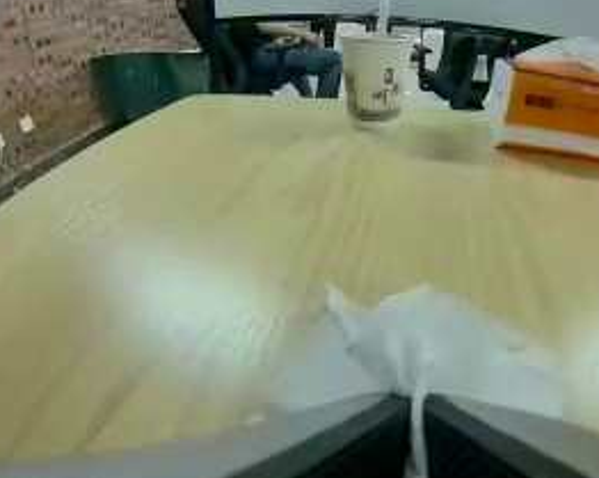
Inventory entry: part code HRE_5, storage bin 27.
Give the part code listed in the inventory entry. The part code is HRE_5.
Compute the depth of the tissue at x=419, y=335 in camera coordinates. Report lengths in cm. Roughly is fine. Depth: 11 centimetres.
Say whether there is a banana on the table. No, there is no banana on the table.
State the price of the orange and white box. Can't tell from the photo.
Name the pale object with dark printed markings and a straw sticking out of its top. It is a disposable drink cup.
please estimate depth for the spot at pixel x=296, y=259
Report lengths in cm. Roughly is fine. Looks like 18 centimetres.
